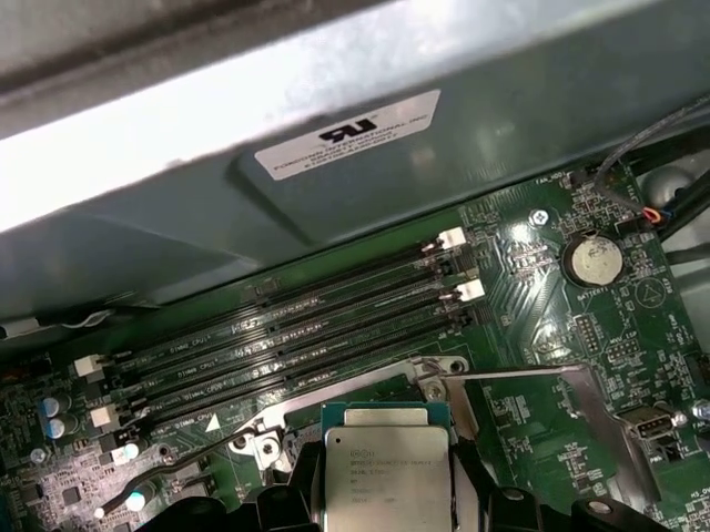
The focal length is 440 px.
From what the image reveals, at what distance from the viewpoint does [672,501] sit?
0.174m

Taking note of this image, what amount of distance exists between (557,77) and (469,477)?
0.104 meters

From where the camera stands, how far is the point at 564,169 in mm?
180

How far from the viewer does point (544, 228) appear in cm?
18.0

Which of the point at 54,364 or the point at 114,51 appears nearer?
the point at 114,51

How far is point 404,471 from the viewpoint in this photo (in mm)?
146

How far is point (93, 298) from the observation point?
5.72 inches

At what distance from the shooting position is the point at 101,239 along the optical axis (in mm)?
84

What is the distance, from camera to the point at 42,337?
16.9 cm

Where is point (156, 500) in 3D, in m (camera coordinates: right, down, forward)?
(-0.081, 0.095, 0.180)

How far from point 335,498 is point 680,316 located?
0.154m

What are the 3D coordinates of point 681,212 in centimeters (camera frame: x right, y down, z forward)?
(14.1, -2.6, 18.7)

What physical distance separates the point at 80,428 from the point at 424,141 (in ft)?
0.605

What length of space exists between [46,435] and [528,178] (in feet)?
0.748

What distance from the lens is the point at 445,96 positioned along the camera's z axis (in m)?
0.068

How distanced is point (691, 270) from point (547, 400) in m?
0.090

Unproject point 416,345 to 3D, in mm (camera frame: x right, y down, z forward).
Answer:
(26, 30, 179)

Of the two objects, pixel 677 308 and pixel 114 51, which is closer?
pixel 114 51

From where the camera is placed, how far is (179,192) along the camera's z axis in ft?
0.228

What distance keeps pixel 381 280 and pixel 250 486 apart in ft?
0.327

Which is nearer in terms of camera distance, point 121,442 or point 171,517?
point 171,517

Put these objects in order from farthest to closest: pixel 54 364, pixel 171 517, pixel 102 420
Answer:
pixel 54 364 > pixel 102 420 > pixel 171 517

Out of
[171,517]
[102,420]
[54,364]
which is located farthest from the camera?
[54,364]
